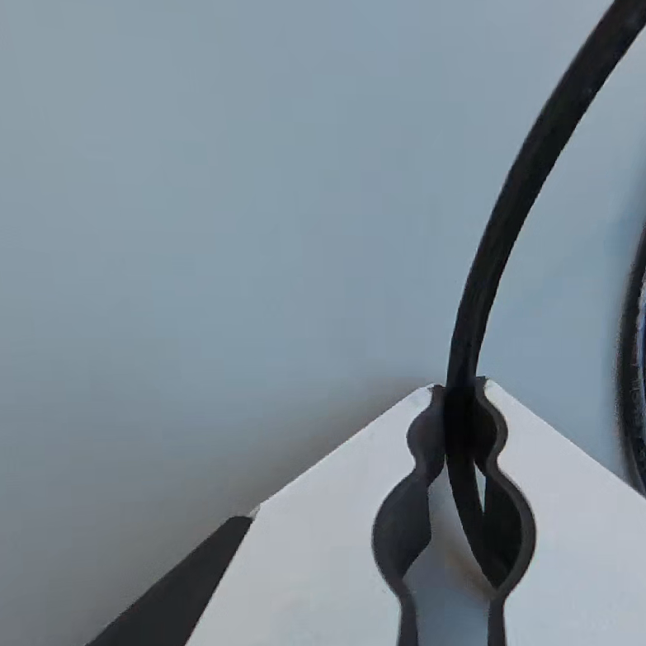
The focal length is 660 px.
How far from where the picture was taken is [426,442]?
0.114 meters

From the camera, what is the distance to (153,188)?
5.53 inches

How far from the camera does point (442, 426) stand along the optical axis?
4.83 inches

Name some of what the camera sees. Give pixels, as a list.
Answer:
- black cable [530,172]

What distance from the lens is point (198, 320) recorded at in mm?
141
